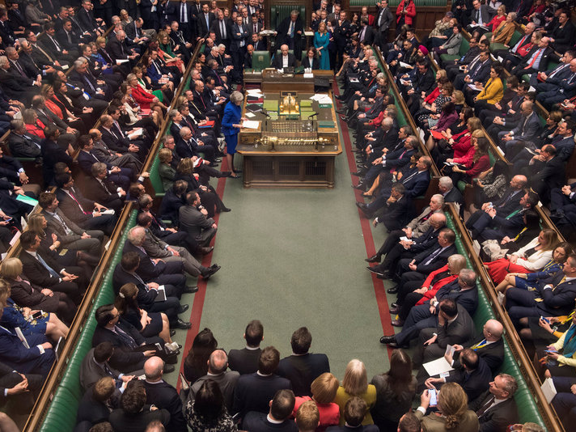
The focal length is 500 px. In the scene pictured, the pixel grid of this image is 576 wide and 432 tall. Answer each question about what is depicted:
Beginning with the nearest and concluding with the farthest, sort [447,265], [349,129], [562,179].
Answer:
[447,265] < [562,179] < [349,129]

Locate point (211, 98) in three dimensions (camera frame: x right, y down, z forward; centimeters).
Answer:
(-155, -239, 1006)

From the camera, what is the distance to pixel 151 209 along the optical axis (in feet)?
22.1

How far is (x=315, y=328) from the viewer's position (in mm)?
5548

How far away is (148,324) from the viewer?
15.8 feet

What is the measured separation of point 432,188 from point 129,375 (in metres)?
4.55

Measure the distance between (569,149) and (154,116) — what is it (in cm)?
628

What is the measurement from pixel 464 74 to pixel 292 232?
557cm

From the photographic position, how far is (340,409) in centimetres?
368

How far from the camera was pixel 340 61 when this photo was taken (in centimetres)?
1344

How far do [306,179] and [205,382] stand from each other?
528 cm

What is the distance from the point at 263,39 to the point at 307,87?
361 cm

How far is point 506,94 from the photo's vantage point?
27.5ft

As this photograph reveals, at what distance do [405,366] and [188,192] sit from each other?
4.06 meters

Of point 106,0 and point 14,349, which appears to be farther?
point 106,0

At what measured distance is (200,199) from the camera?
22.5 ft

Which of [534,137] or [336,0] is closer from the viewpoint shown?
[534,137]

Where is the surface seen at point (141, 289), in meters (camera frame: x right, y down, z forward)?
(-1.48, 0.74, 5.02)

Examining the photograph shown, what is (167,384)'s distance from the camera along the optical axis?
12.4ft

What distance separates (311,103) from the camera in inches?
376

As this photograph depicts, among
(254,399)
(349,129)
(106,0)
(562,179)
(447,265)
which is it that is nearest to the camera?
(254,399)

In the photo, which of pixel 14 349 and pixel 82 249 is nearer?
pixel 14 349

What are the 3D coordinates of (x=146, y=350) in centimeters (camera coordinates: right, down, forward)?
(-130, 124, 455)
